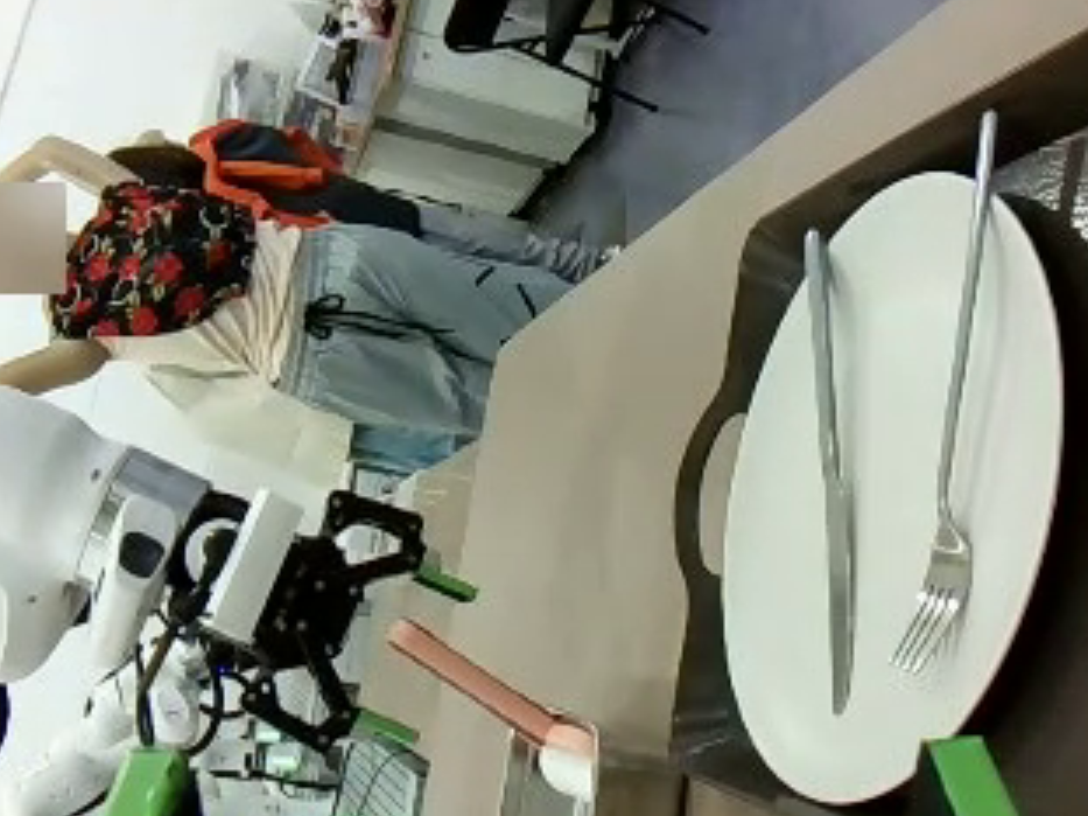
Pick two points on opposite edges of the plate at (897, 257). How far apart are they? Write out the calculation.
Actual span ≈ 25.2 cm
Edge pixels: (832, 799), (956, 177)
Span in pixels = √((956 − 832)² + (799 − 177)²) = 634 px
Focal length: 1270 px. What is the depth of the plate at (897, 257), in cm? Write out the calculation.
Depth = focal length × actual span ÷ span in pixels = 1270 × 25.2 ÷ 634 = 50.5 cm
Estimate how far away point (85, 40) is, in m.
4.076
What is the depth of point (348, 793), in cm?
283.8
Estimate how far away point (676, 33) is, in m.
3.543
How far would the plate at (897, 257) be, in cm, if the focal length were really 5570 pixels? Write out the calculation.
Depth = focal length × actual span ÷ span in pixels = 5570 × 25.2 ÷ 634 = 221.4 cm
